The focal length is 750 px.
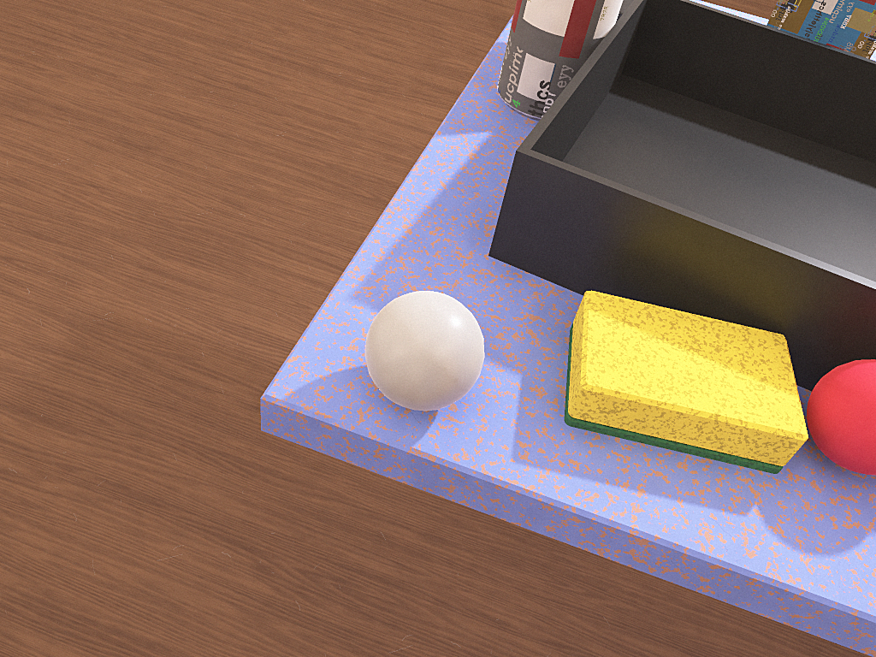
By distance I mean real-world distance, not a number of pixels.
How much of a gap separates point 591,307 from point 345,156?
158.4cm

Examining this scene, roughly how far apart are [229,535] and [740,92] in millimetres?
924

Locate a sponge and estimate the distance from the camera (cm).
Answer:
[683,383], 36.3 cm

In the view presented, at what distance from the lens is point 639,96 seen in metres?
0.629

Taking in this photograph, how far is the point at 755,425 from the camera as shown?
352mm

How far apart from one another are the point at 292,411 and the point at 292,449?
937 millimetres

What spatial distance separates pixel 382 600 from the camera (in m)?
1.108

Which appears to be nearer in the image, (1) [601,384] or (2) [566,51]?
(1) [601,384]

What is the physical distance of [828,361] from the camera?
0.403 metres

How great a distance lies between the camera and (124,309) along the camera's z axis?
142.4cm

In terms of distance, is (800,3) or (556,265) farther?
(800,3)

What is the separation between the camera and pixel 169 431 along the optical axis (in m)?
1.253

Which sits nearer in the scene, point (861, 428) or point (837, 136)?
point (861, 428)

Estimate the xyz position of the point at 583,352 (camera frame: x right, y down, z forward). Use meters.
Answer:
(0.072, 0.012, 0.370)

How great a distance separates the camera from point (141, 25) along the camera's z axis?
7.179 ft

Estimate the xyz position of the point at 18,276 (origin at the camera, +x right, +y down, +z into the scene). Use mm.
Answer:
(-805, -99, 1439)

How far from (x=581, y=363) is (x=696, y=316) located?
8.0 centimetres

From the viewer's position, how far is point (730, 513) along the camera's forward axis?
13.90 inches
